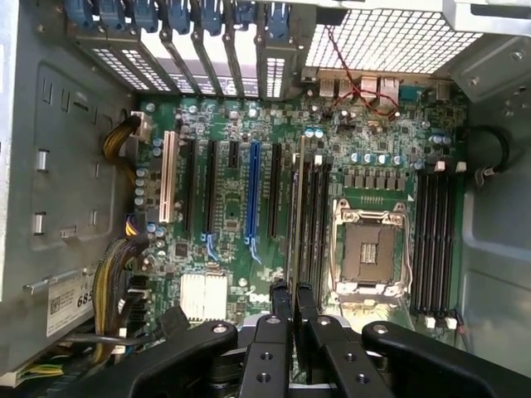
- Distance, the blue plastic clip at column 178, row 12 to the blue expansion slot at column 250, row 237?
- ~0.188 m
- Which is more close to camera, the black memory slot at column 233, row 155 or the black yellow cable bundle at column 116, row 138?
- The black yellow cable bundle
